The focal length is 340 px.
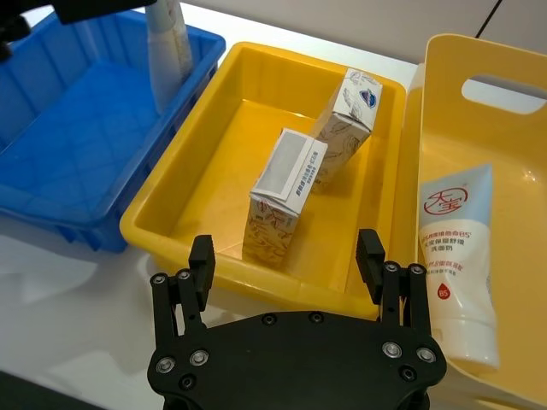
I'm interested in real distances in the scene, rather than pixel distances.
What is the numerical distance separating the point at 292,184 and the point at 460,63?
243 millimetres

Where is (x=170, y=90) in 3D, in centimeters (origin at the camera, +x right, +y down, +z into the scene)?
(-10.0, -10.9, 31.9)

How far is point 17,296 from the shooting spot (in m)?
0.26

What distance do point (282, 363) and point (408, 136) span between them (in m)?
0.22

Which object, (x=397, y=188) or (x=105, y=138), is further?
(x=105, y=138)

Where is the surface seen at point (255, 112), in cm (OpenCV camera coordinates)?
(-2.2, -10.5, 38.4)

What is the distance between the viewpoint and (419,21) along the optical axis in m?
0.42

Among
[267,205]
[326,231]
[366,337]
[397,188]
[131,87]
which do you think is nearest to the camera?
[366,337]

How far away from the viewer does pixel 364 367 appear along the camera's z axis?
0.335ft

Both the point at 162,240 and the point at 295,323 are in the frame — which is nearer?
the point at 295,323

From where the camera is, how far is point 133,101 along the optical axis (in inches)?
14.63

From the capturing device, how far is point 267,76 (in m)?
0.36

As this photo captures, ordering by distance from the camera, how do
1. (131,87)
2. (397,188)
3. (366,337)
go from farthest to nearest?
1. (131,87)
2. (397,188)
3. (366,337)

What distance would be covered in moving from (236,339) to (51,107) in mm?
366

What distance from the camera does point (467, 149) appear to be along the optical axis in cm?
39.6

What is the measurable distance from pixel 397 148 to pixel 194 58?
0.753 ft

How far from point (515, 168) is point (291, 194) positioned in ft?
1.07

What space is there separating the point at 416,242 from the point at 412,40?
0.36 metres

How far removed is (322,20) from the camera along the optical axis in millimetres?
459

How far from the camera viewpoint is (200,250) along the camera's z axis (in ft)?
0.54

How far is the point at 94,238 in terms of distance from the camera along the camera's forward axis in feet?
0.86

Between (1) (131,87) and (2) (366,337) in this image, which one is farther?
(1) (131,87)

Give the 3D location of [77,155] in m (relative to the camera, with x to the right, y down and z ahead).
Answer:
(-0.196, -0.048, 0.330)
